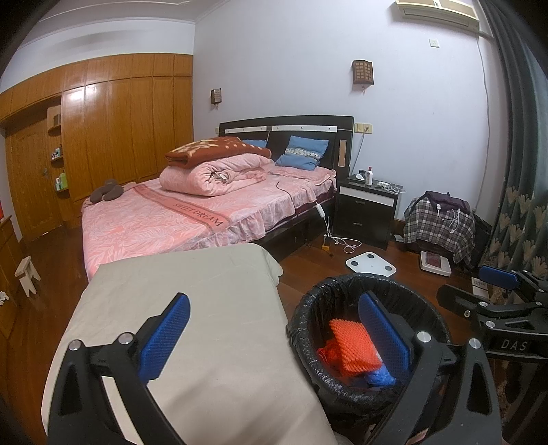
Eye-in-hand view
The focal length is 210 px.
I'd like the distance from the camera to the black liner at pixel 308,308. In centimetres, please.
Somewhere near 37.4 centimetres.
I'd like the distance from the camera to pixel 291,248. In centimetres, please.
Somewhere near 148.2 centimetres.
I'd like the distance from the camera to the cloth-covered table at pixel 206,308. In centimetres, please.
Somewhere near 41.6 centimetres.
